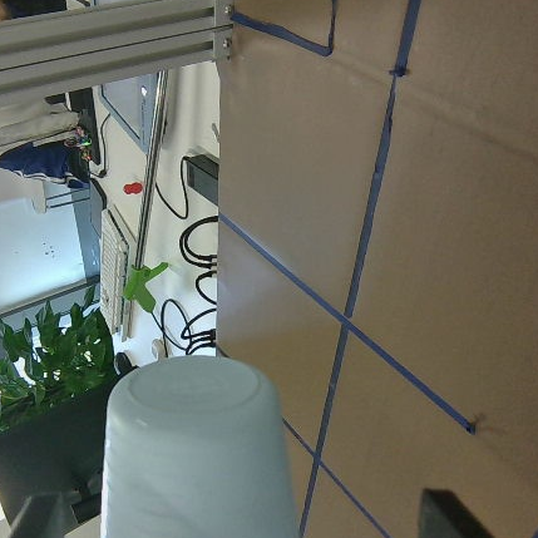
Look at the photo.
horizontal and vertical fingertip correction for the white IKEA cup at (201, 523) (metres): 0.010 to the left, 0.015 down
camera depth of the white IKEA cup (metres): 0.180
